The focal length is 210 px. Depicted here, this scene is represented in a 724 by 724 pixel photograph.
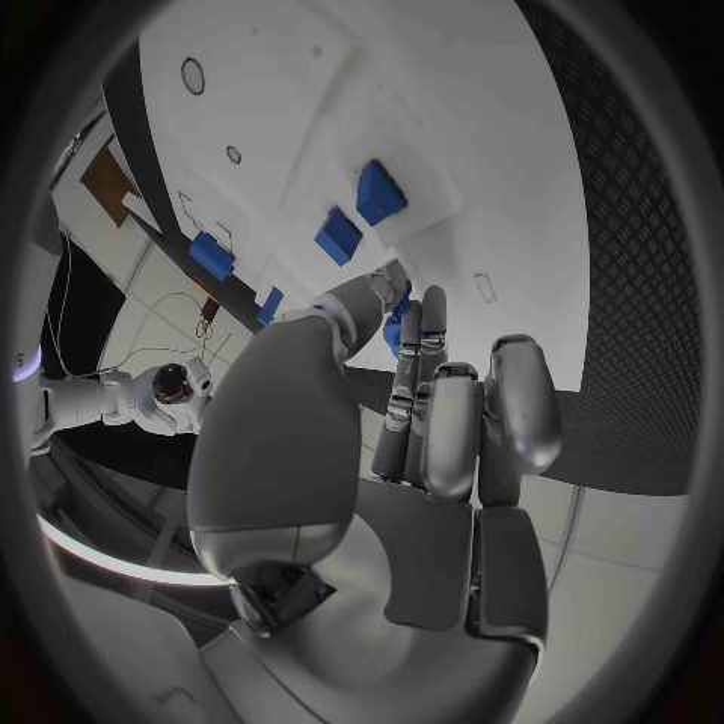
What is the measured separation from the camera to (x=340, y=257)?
0.110 meters

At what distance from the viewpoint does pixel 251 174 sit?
10.1cm

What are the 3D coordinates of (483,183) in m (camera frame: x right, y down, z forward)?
(0.049, -0.060, 0.065)

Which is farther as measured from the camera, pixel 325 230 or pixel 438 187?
pixel 325 230

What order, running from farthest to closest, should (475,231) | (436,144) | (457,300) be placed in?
1. (457,300)
2. (475,231)
3. (436,144)

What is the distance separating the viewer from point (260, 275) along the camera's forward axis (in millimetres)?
250

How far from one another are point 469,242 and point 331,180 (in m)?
0.077

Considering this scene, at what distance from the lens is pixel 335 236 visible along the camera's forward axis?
10.3 cm

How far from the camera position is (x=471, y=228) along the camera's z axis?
0.280ft

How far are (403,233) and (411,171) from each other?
0.097 ft

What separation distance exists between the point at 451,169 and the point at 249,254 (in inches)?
9.13

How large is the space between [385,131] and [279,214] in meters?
0.107

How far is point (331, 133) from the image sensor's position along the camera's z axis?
0.236 feet

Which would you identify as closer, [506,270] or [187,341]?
[506,270]

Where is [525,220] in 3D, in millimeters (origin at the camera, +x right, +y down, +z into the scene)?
(71, -50, 67)

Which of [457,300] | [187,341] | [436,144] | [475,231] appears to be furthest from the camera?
[187,341]

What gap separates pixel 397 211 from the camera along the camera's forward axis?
0.086 meters

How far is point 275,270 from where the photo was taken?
0.200 metres

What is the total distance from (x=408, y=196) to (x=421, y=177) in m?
0.011

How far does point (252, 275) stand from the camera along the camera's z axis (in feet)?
0.854

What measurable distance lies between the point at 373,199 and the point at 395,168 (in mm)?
17

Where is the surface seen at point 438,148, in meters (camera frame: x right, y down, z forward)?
(0.029, -0.069, 0.062)
